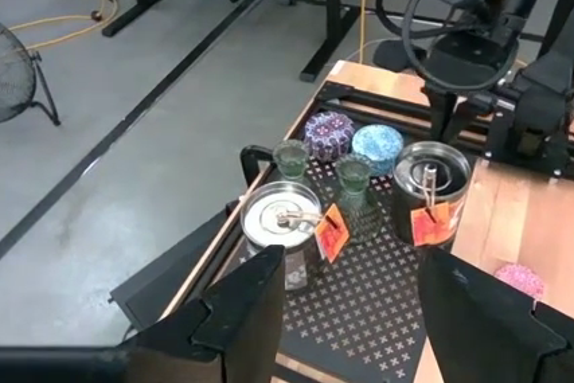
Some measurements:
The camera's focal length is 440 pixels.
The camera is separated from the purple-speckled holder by 543 millimetres.
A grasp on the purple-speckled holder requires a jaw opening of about 58 millimetres.
